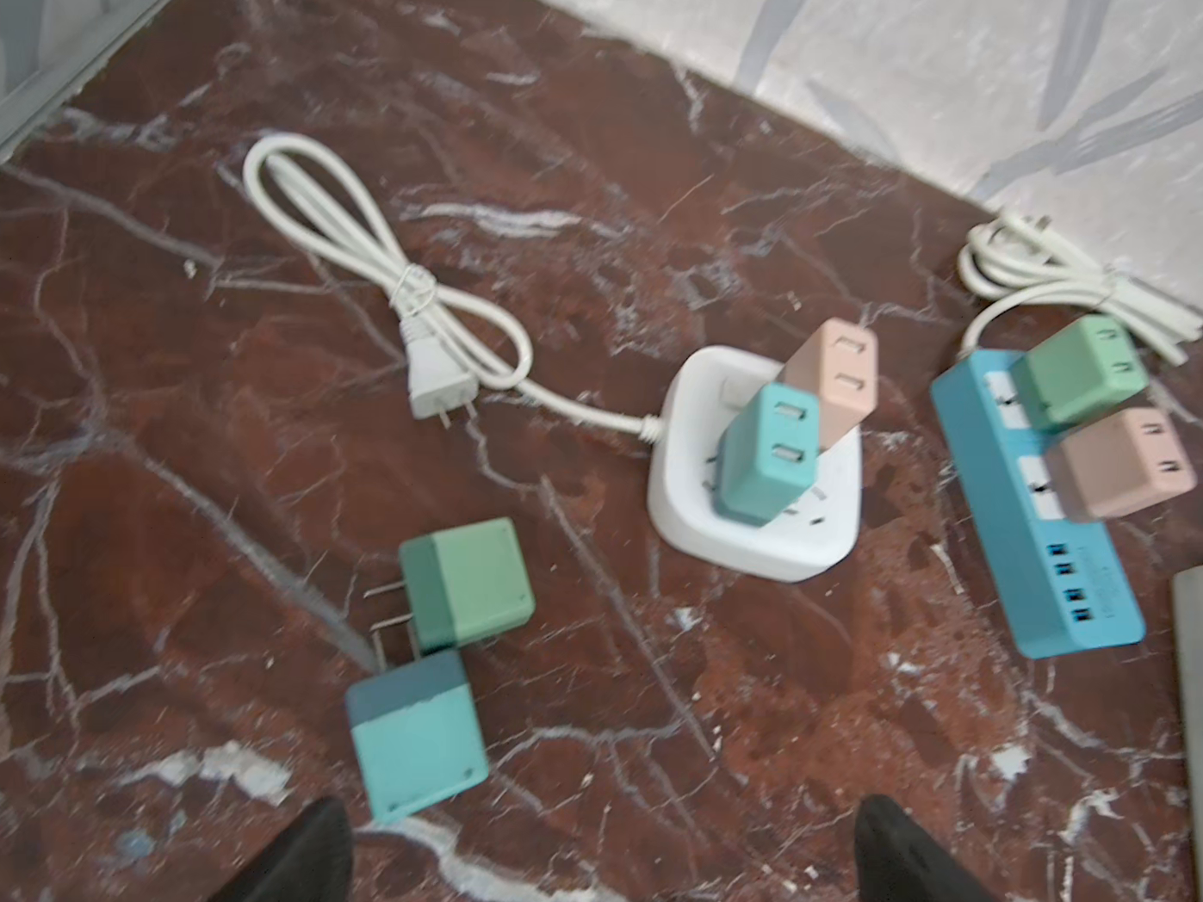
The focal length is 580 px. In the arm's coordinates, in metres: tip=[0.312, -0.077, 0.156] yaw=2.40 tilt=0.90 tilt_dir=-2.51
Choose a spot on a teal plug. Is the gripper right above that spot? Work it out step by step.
Teal plug: pixel (769, 441)
Spot straight below the gripper: (505, 798)
Gap right in the image ≈ 0.085 m
Gap up in the image ≈ 0.117 m
Image right, in the arm's axes = (cos(yaw), sin(yaw)) = (cos(2.40), sin(2.40)) = (-0.737, 0.675)
Image up, in the arm's axes = (-sin(yaw), cos(yaw)) = (-0.675, -0.737)
Move = gap right × image right + gap up × image up = 0.085 × (-0.737, 0.675) + 0.117 × (-0.675, -0.737) = (-0.142, -0.029) m
Target = tip + move = (0.312, -0.077) + (-0.142, -0.029) = (0.170, -0.106) m
Length of the move = √((-0.142)² + (-0.029)²) = 0.145 m
Lined up (within 0.02 m)? 0.145 ≥ 0.02, so no
